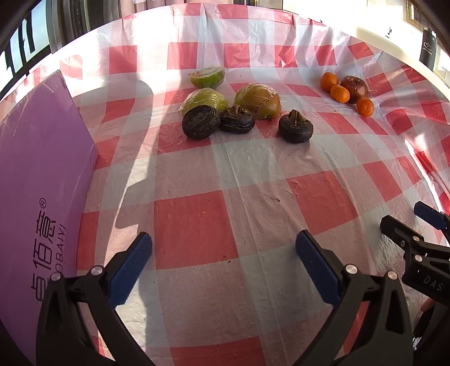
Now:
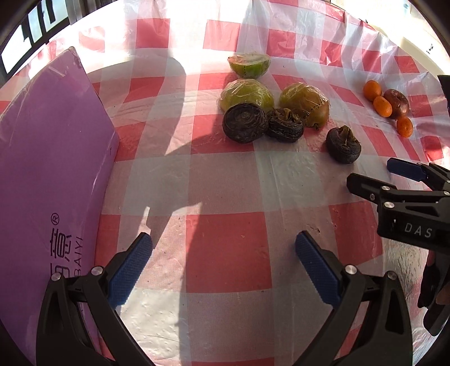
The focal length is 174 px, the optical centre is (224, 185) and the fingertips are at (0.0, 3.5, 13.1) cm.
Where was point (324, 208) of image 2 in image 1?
[282, 181]
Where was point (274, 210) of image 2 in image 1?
[232, 188]
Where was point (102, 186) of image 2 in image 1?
[84, 190]
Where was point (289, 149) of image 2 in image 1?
[243, 138]
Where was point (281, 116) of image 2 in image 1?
[232, 111]
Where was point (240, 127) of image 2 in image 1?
[196, 125]
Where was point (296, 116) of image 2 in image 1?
[245, 110]
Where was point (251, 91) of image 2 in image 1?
[205, 97]
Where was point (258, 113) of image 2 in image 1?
[210, 111]
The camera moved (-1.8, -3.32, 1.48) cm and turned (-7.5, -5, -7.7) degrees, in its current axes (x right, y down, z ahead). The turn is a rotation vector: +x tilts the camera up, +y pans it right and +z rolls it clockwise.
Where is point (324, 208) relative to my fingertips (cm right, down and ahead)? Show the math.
In image 1: (282, 181)
Lens distortion: too large to triangulate
Estimated depth ≈ 12.4 cm
Right of the camera ≈ 8.2 cm
Down from the camera ≈ 1.8 cm
Offset = (right, down, depth) − fingertips = (8.2, 1.8, 12.4) − (0.0, 3.5, 13.1) = (8.2, -1.7, -0.7) cm
Between the fingers? no
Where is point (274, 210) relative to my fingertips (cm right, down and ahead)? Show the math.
In image 1: (232, 188)
Lens distortion: small
With the camera's turn undone = (232, 188) rotated by (7.5, 5, 7.7) degrees = (248, 167)
Shift in y = 167 − 210 = -43 px
Pixels from centre = 167 − 185 = -18 px
Depth = (focal length × move down − pixels from centre × move ahead) / shift = (174 × (-3.32) − (-18) × 1.48) / (-43) = (-577.68 − (-26.64)) / (-43) = -551.04 / (-43) = 12.8 cm
Right of the camera = (x − centre x) × depth / focal length = (274 − 224) × 12.8 / 174 = 3.7 cm
Down from the camera = (y − centre y) × depth / focal length = (210 − 185) × 12.8 / 174 = 1.8 cm
Offset = (right, down, depth) − fingertips = (3.7, 1.8, 12.8) − (0.0, 3.5, 13.1) = (3.7, -1.7, -0.3) cm
Between the fingers? maybe
